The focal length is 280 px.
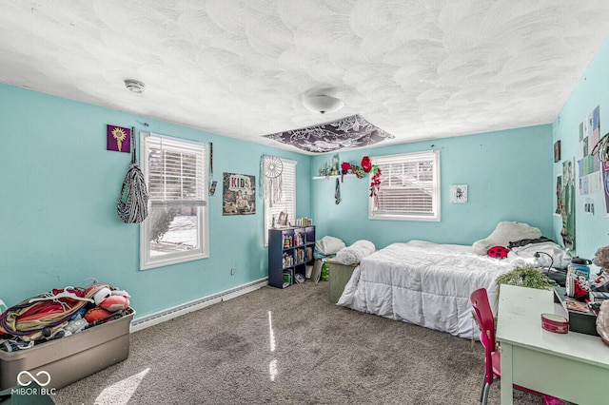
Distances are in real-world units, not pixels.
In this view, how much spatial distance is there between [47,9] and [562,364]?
2808mm

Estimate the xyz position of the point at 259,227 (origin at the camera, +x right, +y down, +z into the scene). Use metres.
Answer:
(-0.75, 0.42, 4.70)

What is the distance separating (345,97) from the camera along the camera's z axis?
8.71 ft

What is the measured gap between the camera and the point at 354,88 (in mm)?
2467

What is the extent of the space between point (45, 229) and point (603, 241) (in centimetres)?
426

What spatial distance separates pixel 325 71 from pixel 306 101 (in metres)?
0.46

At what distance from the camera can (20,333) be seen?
2025 millimetres

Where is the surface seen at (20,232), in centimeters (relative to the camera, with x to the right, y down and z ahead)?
(-240, 25, 240)

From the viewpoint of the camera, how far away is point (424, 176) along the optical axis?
4641 mm

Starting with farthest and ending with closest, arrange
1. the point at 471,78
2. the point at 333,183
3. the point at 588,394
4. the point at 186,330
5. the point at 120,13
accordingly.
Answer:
the point at 333,183 → the point at 186,330 → the point at 471,78 → the point at 120,13 → the point at 588,394

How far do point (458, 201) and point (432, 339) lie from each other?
2298 mm

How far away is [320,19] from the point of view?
1.53 metres

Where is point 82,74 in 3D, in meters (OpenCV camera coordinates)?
(-1.71, -0.98, 2.19)

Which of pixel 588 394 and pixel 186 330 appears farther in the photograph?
pixel 186 330

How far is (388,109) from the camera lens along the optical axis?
3.05m

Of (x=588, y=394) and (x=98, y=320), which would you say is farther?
(x=98, y=320)

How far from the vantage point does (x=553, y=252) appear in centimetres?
293

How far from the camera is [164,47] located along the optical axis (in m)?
1.80

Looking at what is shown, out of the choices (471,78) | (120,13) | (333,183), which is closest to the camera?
(120,13)

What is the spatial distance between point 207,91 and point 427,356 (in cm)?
308

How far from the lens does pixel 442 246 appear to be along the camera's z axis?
420cm

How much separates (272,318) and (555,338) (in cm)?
277

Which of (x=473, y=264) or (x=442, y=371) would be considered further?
(x=473, y=264)
